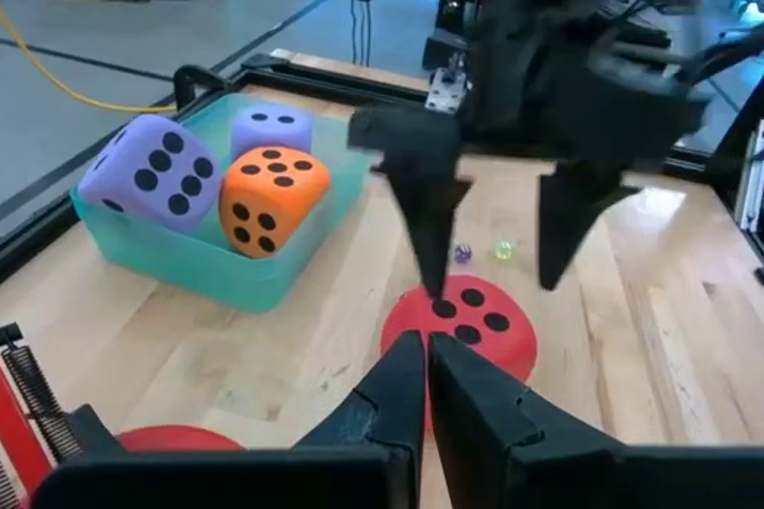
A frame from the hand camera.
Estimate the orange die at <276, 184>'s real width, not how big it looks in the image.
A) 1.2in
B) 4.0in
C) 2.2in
B
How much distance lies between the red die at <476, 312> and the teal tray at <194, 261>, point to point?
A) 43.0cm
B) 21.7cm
B
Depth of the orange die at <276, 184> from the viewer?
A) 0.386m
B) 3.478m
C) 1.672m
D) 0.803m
A
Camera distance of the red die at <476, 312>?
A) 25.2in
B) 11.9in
B
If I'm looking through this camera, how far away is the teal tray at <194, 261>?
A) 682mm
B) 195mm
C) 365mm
C
